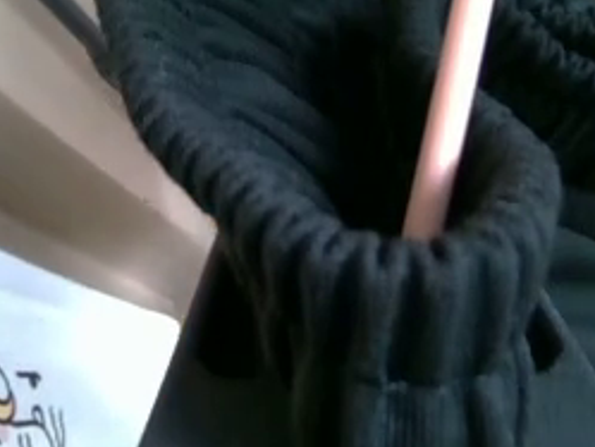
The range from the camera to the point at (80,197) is 965 mm.
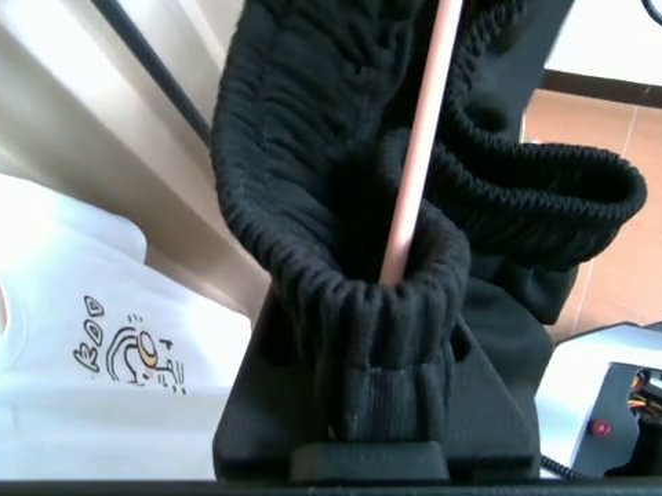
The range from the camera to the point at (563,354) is 943 mm.
